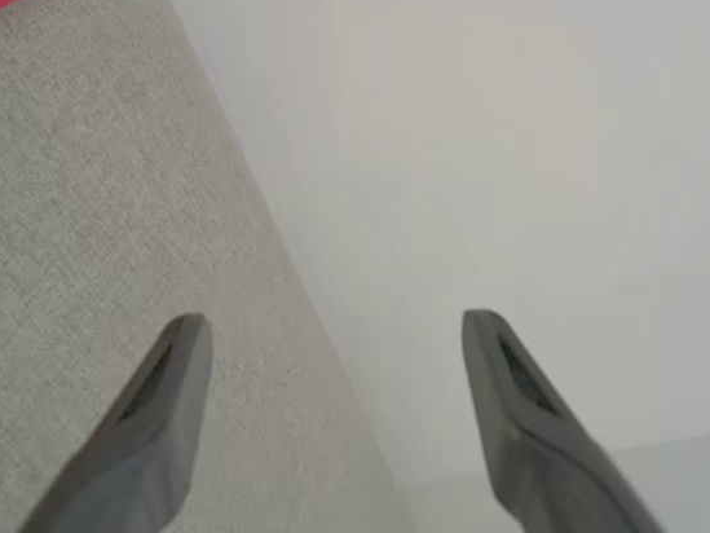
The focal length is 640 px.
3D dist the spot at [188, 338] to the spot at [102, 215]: 161 millimeters
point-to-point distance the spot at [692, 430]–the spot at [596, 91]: 445 millimeters
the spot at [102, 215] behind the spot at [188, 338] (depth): 142 millimeters
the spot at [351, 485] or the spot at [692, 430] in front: the spot at [351, 485]
